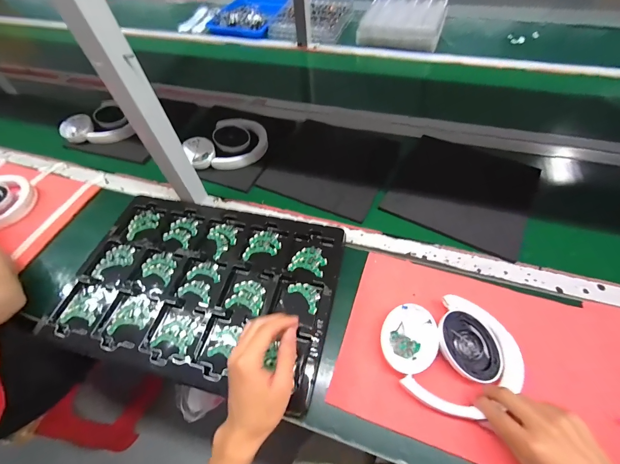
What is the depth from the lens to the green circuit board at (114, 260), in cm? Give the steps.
Edges: (91, 274), (135, 249)
Real span across the view ≈ 9.6 cm
Apparent span = sqrt((135 - 91)^2 + (274 - 249)^2) = 51 px
Focal length ≈ 290 px
Distance from the camera = focal length * real span / apparent span = 290 * 9.6 / 51 = 54.6 cm
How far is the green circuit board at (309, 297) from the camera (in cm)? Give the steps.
Edges: (289, 284), (316, 311)
Real span across the view ≈ 6.4 cm
Apparent span = sqrt((316 - 289)^2 + (311 - 284)^2) = 38 px
Distance from the camera = focal length * real span / apparent span = 290 * 6.4 / 38 = 48.8 cm
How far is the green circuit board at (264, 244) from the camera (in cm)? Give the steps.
Edges: (242, 254), (281, 247)
Real span across the view ≈ 7.5 cm
Apparent span = sqrt((281 - 242)^2 + (254 - 247)^2) = 40 px
Distance from the camera = focal length * real span / apparent span = 290 * 7.5 / 40 = 54.4 cm
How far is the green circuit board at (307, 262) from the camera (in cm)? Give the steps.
Edges: (292, 257), (326, 264)
Real span across the view ≈ 6.3 cm
Apparent span = sqrt((326 - 292)^2 + (264 - 257)^2) = 35 px
Distance from the camera = focal length * real span / apparent span = 290 * 6.3 / 35 = 52.2 cm
